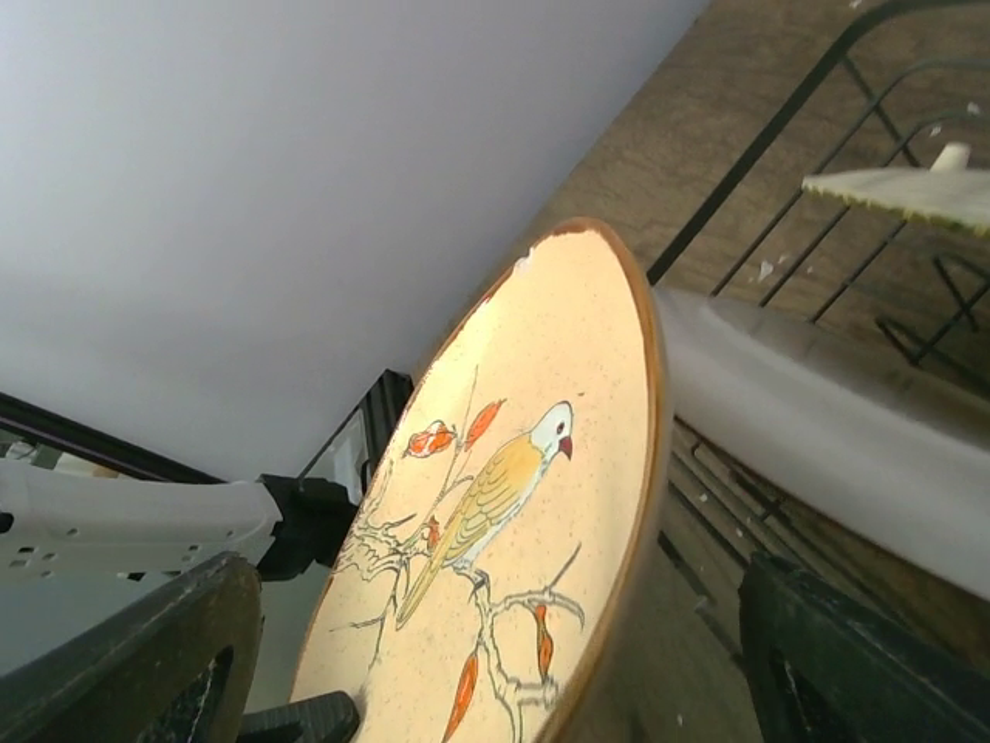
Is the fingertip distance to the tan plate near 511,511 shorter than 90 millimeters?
yes
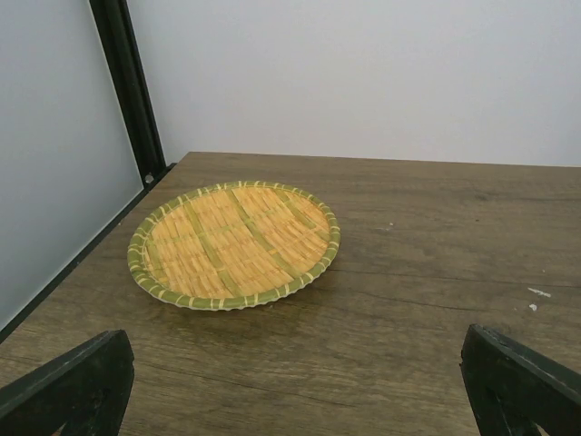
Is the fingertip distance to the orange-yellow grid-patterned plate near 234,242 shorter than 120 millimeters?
no
